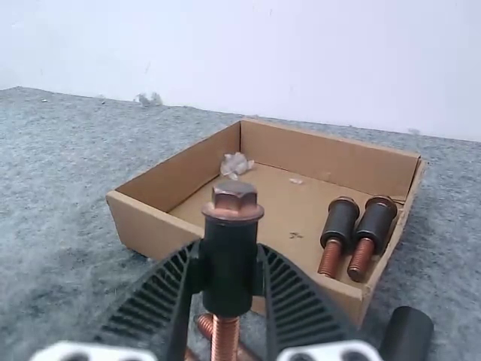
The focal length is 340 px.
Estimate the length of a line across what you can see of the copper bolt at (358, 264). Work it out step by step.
Physical size ≈ 2.9 cm
Endpoints: (352, 280), (369, 238)
Size in the image = sqrt((369 - 352)^2 + (280 - 238)^2) = 45 px
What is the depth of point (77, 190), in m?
0.308
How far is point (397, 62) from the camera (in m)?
0.373
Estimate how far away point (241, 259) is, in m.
0.116
